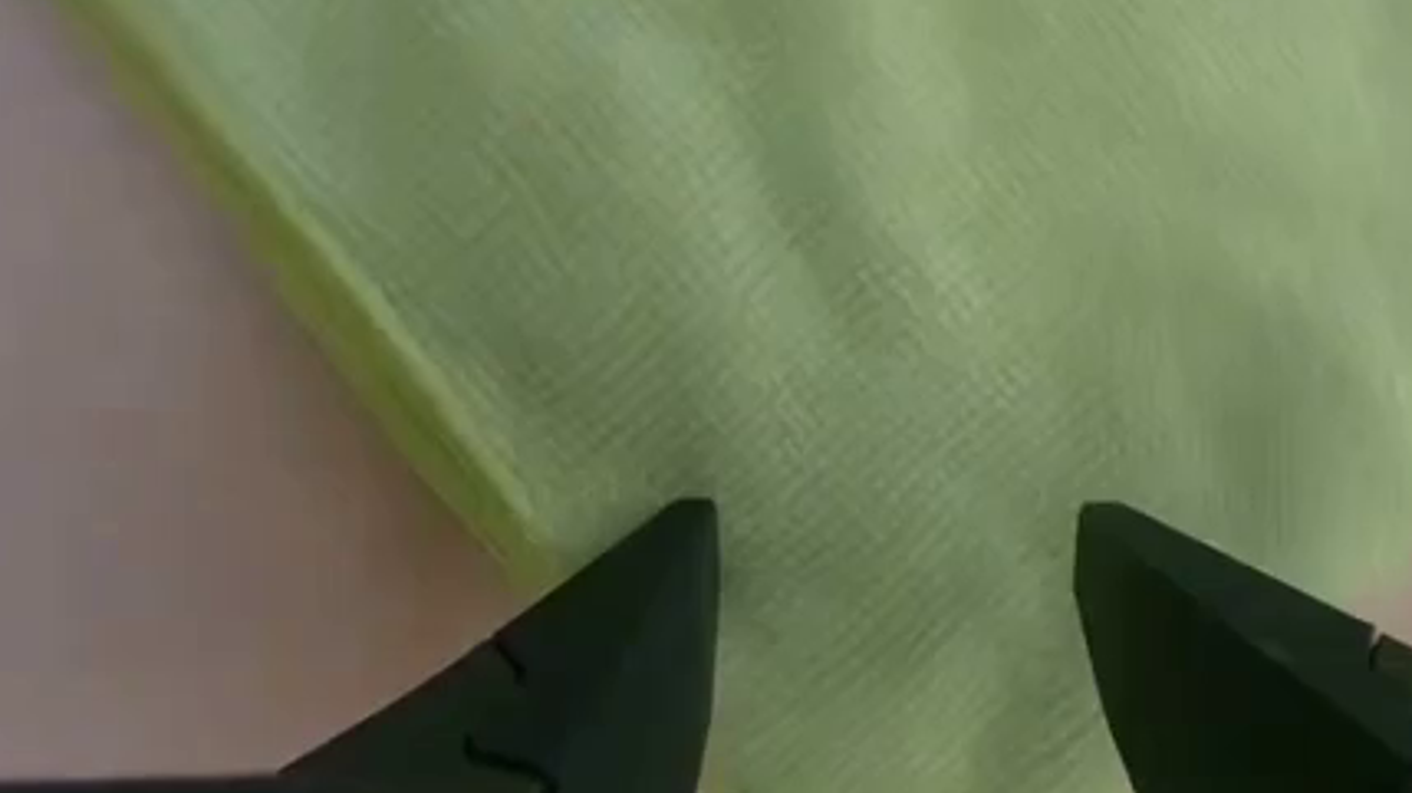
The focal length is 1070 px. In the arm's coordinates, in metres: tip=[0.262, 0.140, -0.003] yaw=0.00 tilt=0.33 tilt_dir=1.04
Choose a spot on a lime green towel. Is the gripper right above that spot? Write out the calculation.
Lime green towel: pixel (900, 156)
Where the gripper would land: (911, 534)
Gap right in the picture ≈ -0.001 m
Gap up in the picture ≈ 0.041 m
Picture right, in the arm's axes = (cos(yaw), sin(yaw)) = (cos(0.00), sin(0.00)) = (1.000, 0.000)
Picture up, in the arm's axes = (-sin(yaw), cos(yaw)) = (0.000, 1.000)
Move = gap right × picture right + gap up × picture up = -0.001 × (1.000, 0.000) + 0.041 × (0.000, 1.000) = (-0.001, 0.041) m
New position = tip + move = (0.262, 0.140) + (-0.001, 0.041) = (0.261, 0.181) m
Length of the move = √((-0.001)² + 0.041²) = 0.041 m
Lined up (within 0.02 m)? 0.041 ≥ 0.02, so no
